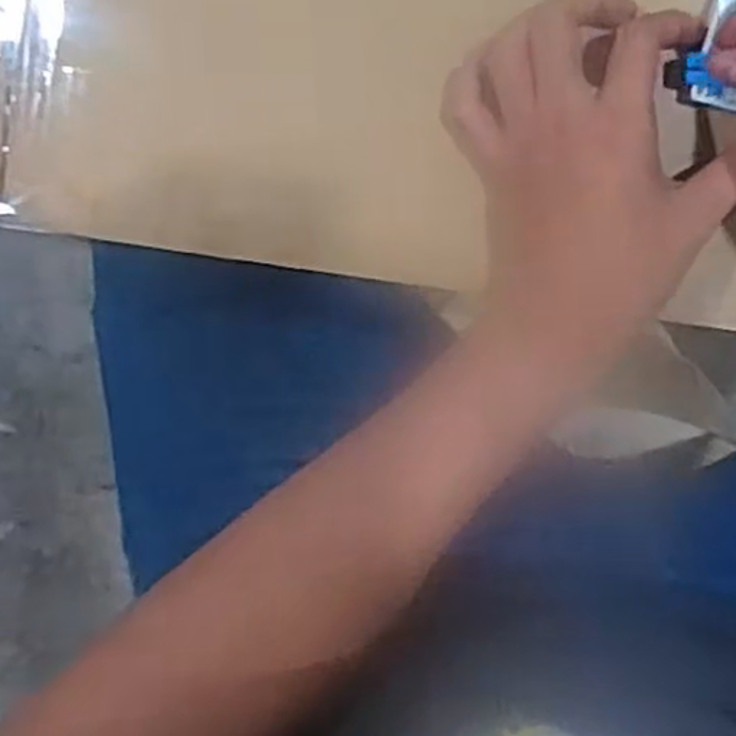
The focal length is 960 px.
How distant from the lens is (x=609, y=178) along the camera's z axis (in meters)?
0.38

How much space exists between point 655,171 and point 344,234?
0.533 feet

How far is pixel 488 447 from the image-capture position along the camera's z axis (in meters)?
0.38

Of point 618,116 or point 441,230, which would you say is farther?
point 441,230

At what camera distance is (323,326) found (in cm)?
48.3

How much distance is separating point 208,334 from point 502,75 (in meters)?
0.20

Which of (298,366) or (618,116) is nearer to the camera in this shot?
(618,116)

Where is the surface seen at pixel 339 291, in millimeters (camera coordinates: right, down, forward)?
(-14, -40, 484)

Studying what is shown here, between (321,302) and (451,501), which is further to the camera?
(321,302)

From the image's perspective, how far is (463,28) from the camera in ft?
1.50

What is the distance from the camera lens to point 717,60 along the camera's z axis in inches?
15.30

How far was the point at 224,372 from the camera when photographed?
487 mm

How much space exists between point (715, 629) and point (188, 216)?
1.013 ft

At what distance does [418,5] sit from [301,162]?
9.9 cm

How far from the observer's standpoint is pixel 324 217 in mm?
483

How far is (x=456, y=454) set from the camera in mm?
376

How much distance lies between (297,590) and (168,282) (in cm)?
19.6

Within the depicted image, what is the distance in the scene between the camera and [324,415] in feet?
1.57

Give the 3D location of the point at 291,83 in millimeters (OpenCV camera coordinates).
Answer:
(-39, -146, 476)

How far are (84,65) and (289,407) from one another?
201 mm

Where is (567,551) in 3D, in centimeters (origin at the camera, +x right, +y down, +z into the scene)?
(8.9, 7.9, 43.6)
